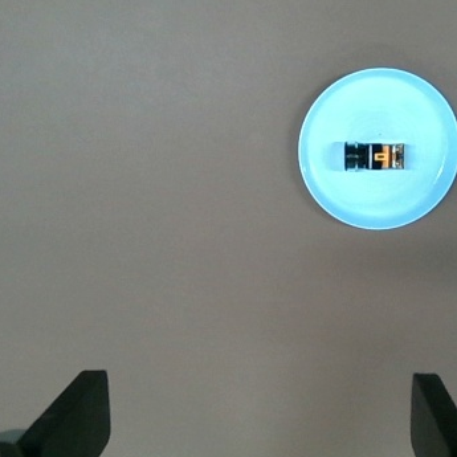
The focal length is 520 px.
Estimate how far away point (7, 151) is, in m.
0.634
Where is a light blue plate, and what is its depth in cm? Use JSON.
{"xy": [375, 105], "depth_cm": 59.7}
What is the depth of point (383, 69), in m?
0.580
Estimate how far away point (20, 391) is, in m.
0.694
